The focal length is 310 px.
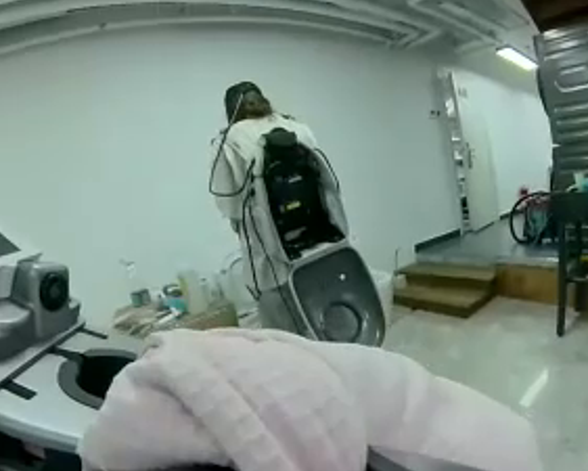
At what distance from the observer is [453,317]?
2.174m

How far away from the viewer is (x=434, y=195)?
11.537ft

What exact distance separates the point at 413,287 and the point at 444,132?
215.6 cm

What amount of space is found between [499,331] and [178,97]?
106.24 inches

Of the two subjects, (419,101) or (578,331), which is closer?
(578,331)

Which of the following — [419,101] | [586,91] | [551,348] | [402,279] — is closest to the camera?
[551,348]

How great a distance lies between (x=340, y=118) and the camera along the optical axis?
2.820 metres

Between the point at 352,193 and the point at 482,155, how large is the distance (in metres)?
2.423

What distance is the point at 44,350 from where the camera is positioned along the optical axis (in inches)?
4.74

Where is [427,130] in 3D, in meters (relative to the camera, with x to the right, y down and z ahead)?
(1.533, -1.260, 3.494)

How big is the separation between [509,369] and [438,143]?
9.691 feet

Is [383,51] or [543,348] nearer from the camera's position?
[543,348]

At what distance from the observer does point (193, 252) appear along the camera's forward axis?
2142 mm

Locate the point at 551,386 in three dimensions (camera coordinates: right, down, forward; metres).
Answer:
(1.241, 0.683, 1.122)

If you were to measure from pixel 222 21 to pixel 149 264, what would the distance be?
6.280ft

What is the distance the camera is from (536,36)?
73.93 inches

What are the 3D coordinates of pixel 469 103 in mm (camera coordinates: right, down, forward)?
(2296, -1839, 3817)

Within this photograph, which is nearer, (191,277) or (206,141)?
(191,277)

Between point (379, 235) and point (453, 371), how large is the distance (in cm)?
170.3

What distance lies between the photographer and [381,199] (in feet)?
10.035

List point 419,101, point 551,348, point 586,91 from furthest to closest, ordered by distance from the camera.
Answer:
point 419,101 > point 586,91 > point 551,348

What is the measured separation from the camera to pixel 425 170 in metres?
3.454

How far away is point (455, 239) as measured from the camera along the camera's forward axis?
145.55 inches
